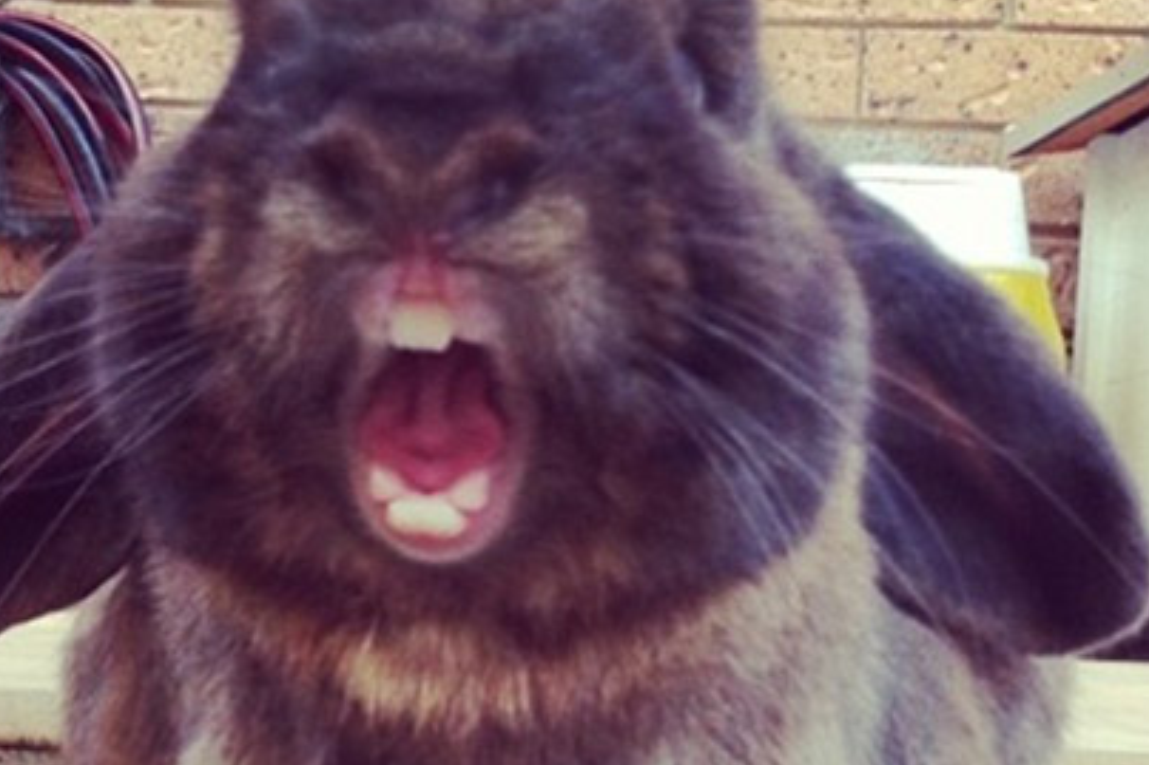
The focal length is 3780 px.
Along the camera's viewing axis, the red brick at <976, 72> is 2935mm out.
